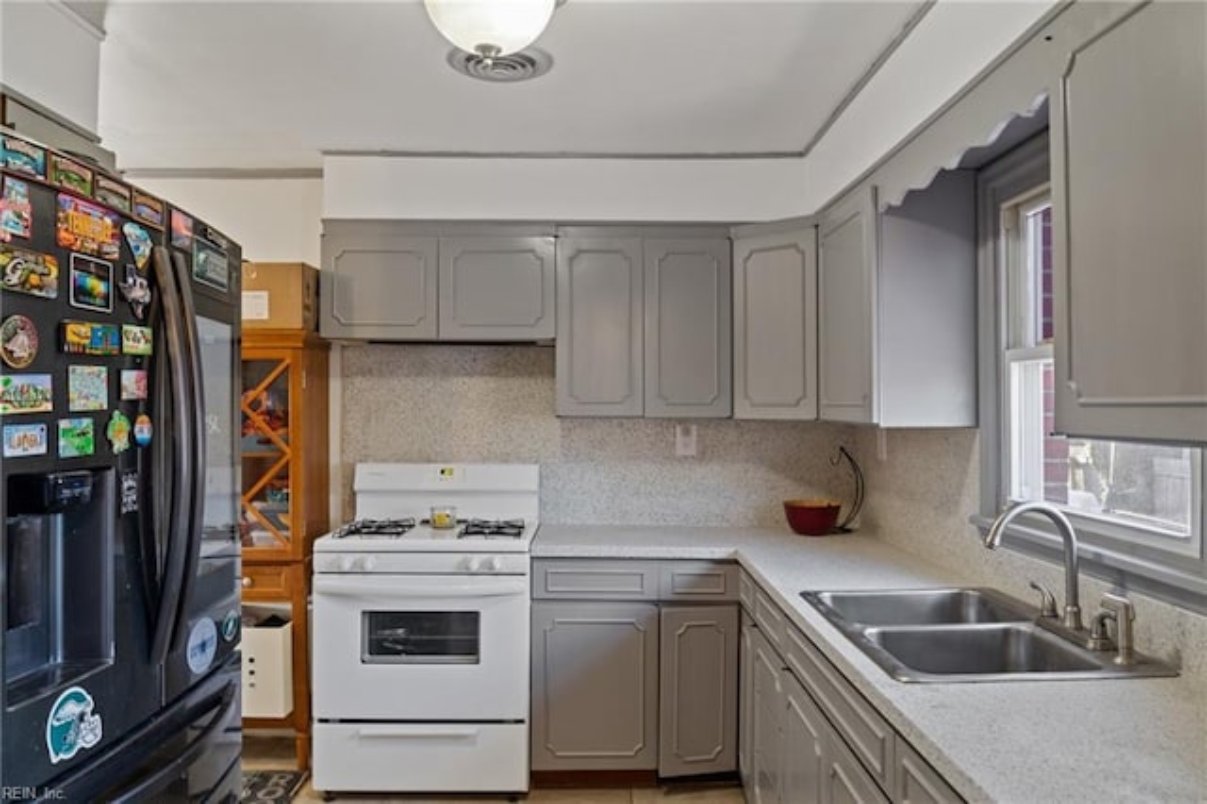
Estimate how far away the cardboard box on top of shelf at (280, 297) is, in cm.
290.2
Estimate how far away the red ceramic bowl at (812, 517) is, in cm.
299.6
